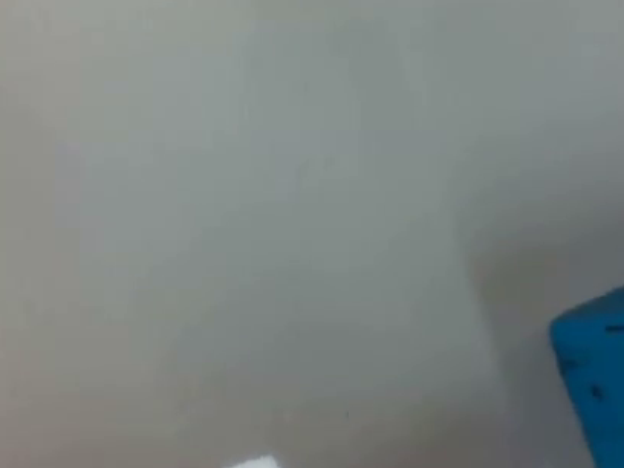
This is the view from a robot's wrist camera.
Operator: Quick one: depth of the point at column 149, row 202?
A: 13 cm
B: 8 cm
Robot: A
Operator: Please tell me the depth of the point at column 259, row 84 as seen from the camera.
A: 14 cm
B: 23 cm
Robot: A
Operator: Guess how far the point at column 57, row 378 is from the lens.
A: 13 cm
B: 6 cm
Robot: A
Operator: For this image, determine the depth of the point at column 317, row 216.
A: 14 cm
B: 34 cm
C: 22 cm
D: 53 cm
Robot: A
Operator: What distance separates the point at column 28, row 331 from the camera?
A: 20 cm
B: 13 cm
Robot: B
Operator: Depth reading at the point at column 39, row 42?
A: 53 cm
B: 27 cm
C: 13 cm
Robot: C
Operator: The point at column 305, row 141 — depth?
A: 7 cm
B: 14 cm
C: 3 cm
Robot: B
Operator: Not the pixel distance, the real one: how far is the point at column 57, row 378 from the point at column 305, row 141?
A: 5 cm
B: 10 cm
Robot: A
